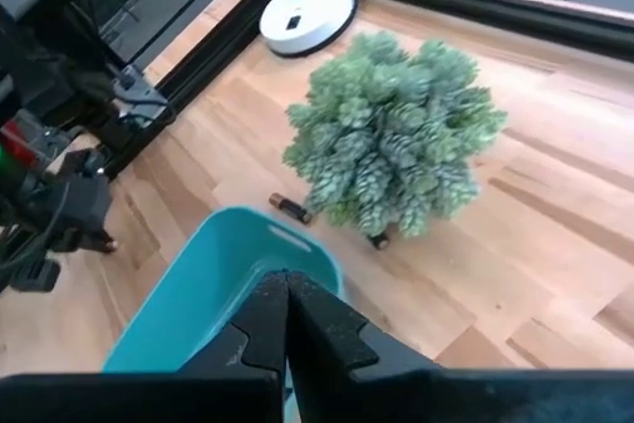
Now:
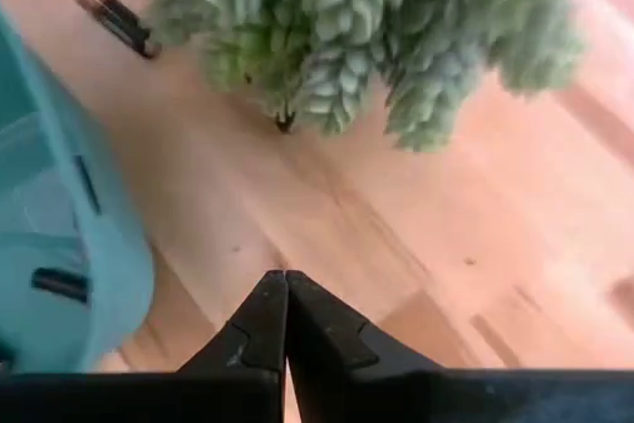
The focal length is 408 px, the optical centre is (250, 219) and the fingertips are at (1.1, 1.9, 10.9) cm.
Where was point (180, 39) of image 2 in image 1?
[318, 210]
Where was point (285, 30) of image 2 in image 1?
[353, 201]
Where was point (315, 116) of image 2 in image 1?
[368, 228]
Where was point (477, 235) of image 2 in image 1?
[500, 291]
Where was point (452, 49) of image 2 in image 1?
[413, 197]
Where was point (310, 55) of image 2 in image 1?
[363, 208]
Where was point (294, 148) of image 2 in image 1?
[385, 258]
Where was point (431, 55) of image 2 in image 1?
[406, 201]
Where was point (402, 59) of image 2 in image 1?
[398, 203]
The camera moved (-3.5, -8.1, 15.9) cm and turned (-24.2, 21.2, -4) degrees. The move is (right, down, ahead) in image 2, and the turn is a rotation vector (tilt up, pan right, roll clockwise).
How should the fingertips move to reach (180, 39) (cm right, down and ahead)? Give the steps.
In image 1: (318, 210)
Lens distortion: small, but the parallax is too slight for a reliable depth
Depth by eye ≈ 12.5 cm
Right of the camera = (x − centre x) × depth ÷ focal length = (180 − 250) × 12.5 ÷ 408 = -2.1 cm
Down from the camera = (y − centre y) × depth ÷ focal length = (39 − 219) × 12.5 ÷ 408 = -5.5 cm
Offset = (right, down, depth) − fingertips = (-2.1, -5.5, 12.5) − (1.1, 1.9, 10.9) = (-3.2, -7.4, 1.6) cm
Is that point where the fingertips would close? no
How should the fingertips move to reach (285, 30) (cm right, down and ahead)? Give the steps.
In image 1: (353, 201)
Lens distortion: small
With the camera's turn undone = (353, 201) rotated by (24.2, -21.2, 4) degrees = (208, 17)
Parallax in x = 208 − 285 = -77 px
Pixels from centre = 208 − 250 = -42 px
Depth = (focal length × move right − pixels from centre × move ahead) ÷ parallax = (408 × (-3.5) − (-42) × 15.9) ÷ (-77) = (-1428 − (-667.8)) ÷ (-77) = -760.2 ÷ (-77) = 9.9 cm
Right of the camera = (x − centre x) × depth ÷ focal length = (285 − 250) × 9.9 ÷ 408 = 0.8 cm
Down from the camera = (y − centre y) × depth ÷ focal length = (30 − 219) × 9.9 ÷ 408 = -4.6 cm
Offset = (right, down, depth) − fingertips = (0.8, -4.6, 9.9) − (1.1, 1.9, 10.9) = (-0.3, -6.5, -1.0) cm
Is that point where the fingertips would close? no
